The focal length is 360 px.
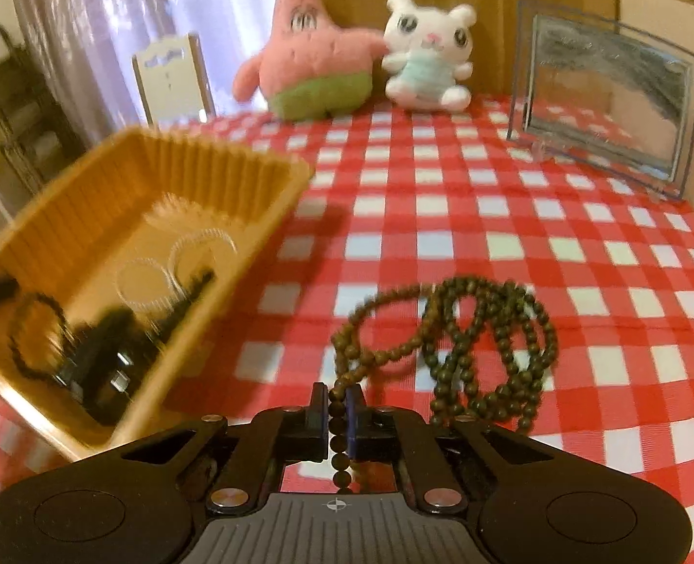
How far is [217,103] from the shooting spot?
1377 millimetres

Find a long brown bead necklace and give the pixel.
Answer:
(483, 339)

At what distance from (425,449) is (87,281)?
0.301m

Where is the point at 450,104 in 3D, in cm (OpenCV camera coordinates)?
(13.7, -23.6, 43.0)

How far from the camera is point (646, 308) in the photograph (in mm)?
195

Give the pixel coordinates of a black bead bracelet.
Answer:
(38, 339)

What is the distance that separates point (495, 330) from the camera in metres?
0.205

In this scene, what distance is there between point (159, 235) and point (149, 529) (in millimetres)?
302

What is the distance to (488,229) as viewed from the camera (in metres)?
0.275

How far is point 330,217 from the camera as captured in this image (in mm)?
313

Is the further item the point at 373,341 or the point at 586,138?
the point at 586,138

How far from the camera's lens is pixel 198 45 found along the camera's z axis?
116.0 cm

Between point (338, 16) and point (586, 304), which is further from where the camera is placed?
point (338, 16)

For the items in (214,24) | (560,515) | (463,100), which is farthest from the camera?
(214,24)

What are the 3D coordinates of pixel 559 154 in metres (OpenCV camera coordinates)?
(0.236, -0.144, 0.338)

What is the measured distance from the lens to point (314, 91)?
43.6 cm

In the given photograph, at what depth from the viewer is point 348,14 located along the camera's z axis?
0.443m

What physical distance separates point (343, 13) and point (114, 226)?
1.444ft

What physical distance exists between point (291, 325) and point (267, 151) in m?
0.154
